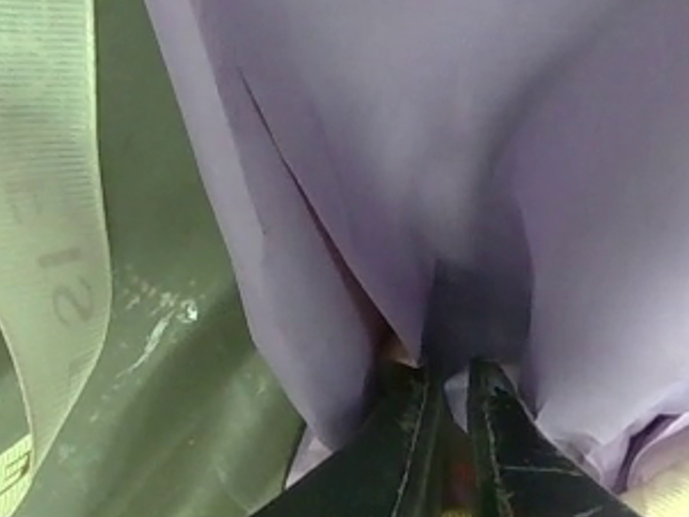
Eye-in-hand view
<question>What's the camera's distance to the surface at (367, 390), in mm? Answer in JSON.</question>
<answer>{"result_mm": 143}</answer>
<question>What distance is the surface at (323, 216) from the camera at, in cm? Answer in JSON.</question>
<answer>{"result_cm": 14.4}</answer>
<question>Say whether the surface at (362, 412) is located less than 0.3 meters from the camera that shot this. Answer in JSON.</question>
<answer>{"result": true}</answer>
